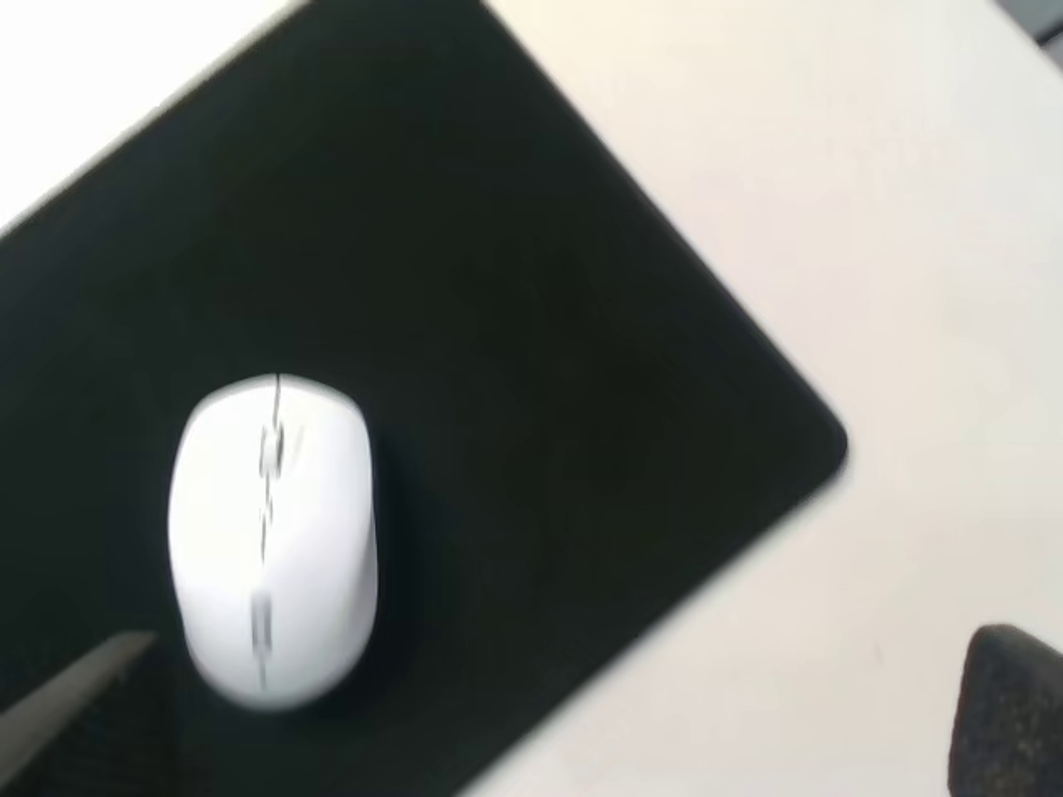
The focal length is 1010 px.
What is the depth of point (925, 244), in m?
0.390
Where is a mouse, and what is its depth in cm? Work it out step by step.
Pixel: (274, 540)
Endpoints: (168, 549), (375, 538)
Size in pixels = √((375 - 168)² + (549 - 538)²) = 207 px
True size ≈ 6.2 cm
Depth = focal length · true size / size in pixels = 1010 · 6.2 / 207 = 30.3 cm
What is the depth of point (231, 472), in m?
0.310
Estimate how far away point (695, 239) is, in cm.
37.8
